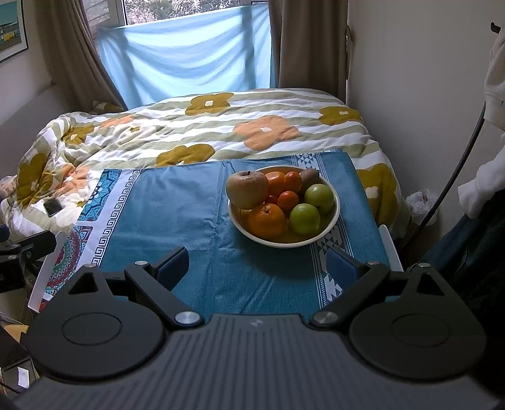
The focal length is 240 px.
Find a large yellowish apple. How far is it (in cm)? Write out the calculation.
Location: (246, 187)
Edges: (226, 190), (268, 190)
Apparent span = 268 - 226 = 42 px
Actual span ≈ 7.1 cm
Depth = focal length * actual span / apparent span = 240 * 7.1 / 42 = 40.6 cm
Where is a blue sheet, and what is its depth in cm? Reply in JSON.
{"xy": [220, 50], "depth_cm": 144.2}
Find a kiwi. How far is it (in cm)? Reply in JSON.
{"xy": [309, 175], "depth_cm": 43.6}
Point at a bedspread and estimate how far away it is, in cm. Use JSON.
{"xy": [272, 123], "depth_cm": 107.5}
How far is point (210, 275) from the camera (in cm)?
35.4
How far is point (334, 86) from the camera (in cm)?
146.9
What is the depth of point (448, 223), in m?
0.67
